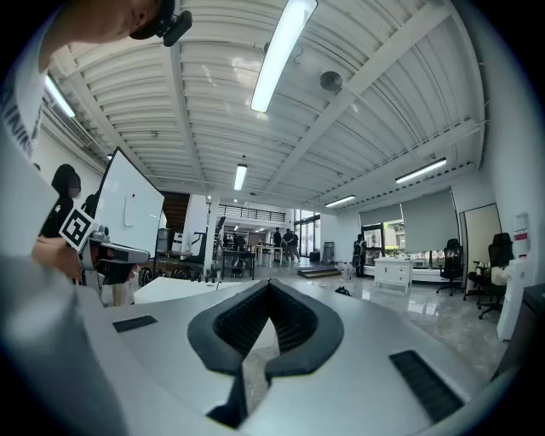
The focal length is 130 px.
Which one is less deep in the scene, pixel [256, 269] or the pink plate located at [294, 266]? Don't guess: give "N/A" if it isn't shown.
N/A

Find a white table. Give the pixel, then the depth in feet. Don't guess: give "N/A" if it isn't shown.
[171, 290], 3.8 feet

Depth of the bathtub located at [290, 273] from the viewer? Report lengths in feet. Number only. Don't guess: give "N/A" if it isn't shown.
N/A

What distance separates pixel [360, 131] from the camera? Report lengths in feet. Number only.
5.3

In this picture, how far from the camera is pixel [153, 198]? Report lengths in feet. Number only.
4.4

